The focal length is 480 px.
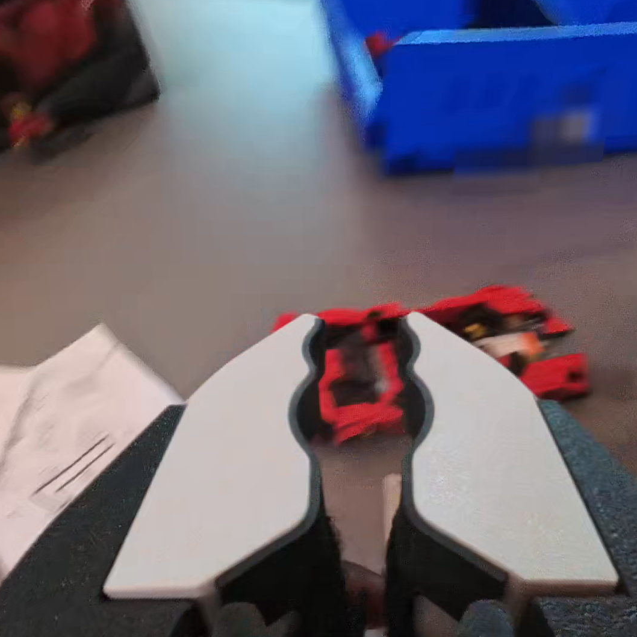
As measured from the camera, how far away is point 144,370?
0.881ft

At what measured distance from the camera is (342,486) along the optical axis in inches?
9.00

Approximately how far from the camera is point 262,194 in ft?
1.149

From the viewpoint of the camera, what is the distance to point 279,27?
0.486 metres

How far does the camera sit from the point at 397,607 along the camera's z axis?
0.640ft

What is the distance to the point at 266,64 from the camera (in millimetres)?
448

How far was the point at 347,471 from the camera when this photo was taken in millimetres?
232
